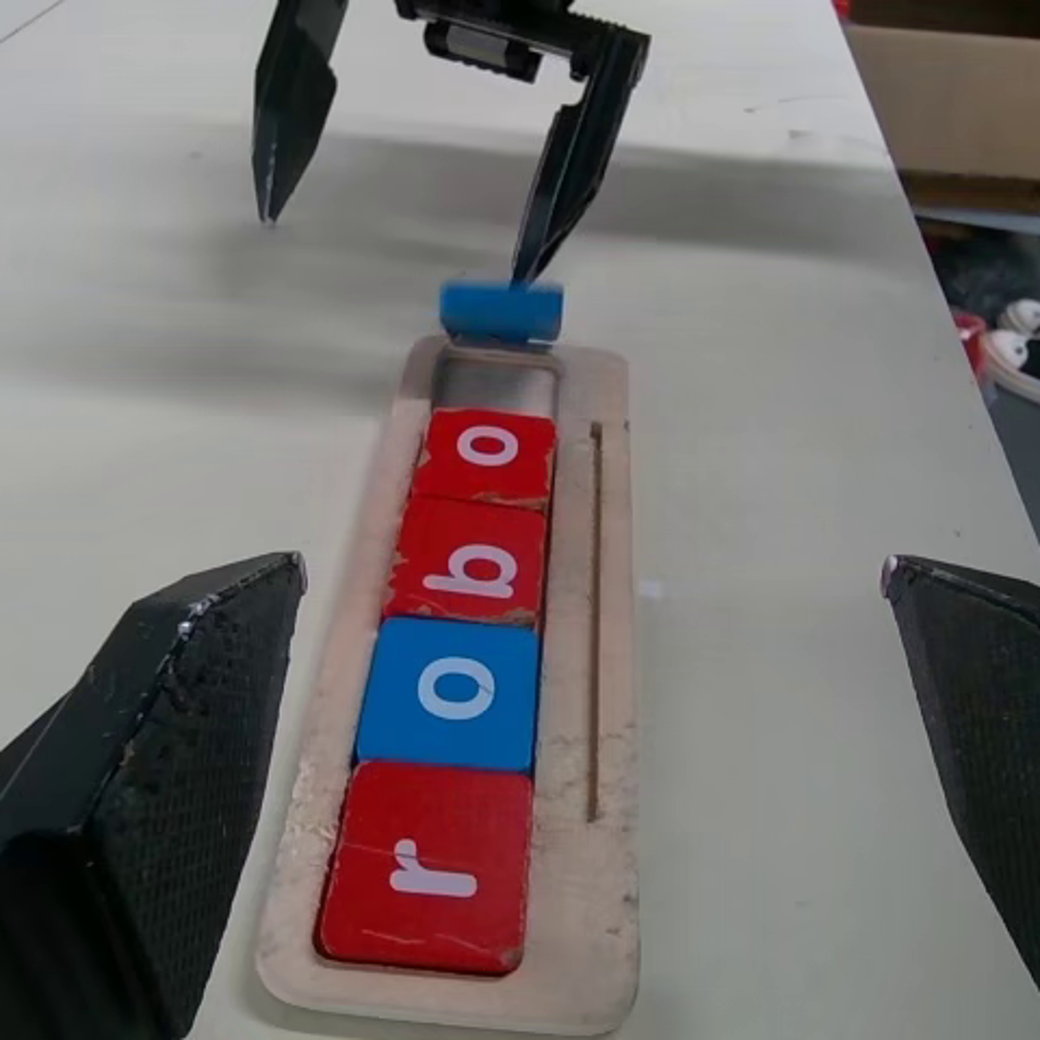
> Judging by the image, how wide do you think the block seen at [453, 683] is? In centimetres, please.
I'd say 3.1 cm.
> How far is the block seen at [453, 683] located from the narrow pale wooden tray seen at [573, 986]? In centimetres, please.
5.3 cm
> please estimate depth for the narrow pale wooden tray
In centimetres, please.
Depth: 12.9 cm.
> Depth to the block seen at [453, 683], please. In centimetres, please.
15.7 cm from the camera.
